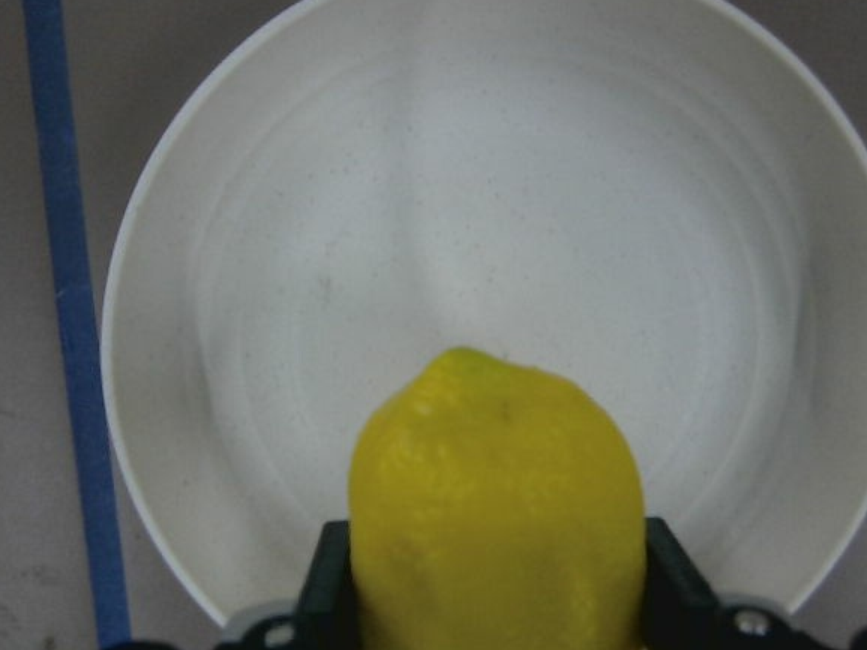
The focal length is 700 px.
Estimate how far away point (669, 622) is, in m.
0.125
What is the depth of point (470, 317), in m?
0.193
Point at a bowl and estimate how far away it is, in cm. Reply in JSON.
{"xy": [543, 156], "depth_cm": 18.8}
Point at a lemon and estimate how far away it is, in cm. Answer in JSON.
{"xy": [495, 502], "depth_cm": 12.9}
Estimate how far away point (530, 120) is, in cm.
18.6
